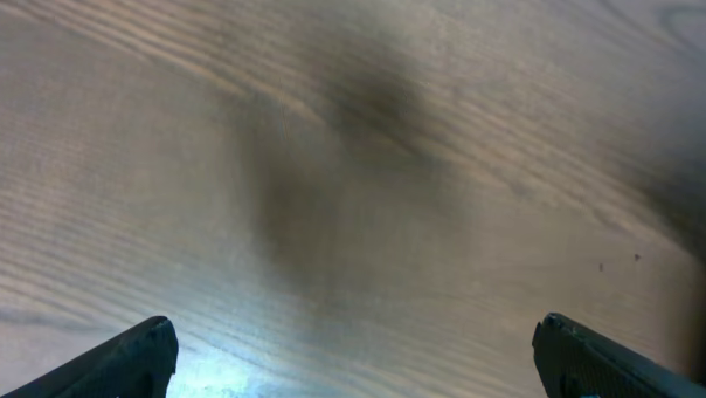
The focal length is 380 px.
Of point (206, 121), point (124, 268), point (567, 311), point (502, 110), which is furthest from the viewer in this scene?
point (502, 110)

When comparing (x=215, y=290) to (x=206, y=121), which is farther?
(x=206, y=121)

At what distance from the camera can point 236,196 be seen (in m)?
0.272

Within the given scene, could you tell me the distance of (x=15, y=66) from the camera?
0.862ft

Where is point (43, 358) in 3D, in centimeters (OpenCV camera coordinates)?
(-18.8, 9.7, 22.9)

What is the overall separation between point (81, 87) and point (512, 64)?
1.135 feet

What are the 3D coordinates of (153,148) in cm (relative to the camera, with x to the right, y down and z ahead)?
(-14.1, -3.6, 26.8)

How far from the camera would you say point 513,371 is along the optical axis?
281 millimetres

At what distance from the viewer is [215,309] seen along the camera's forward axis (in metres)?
0.253

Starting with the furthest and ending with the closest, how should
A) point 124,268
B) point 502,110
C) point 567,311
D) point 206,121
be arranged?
point 502,110
point 567,311
point 206,121
point 124,268

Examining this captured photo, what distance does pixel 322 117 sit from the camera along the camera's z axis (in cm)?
29.6

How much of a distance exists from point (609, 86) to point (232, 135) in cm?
34.7

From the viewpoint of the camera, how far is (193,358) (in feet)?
0.800

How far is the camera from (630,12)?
0.381 meters

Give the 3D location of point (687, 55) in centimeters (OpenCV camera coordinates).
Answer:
(34.3, -14.7, 38.3)

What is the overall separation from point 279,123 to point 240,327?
0.488 feet

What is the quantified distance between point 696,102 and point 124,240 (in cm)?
52.4

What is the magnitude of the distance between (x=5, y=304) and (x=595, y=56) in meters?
0.505

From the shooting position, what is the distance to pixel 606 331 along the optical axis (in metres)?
0.302

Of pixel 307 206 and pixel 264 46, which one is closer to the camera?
pixel 307 206

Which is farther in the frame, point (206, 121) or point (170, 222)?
point (206, 121)

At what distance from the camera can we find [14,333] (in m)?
0.229

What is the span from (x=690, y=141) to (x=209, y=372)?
0.466m
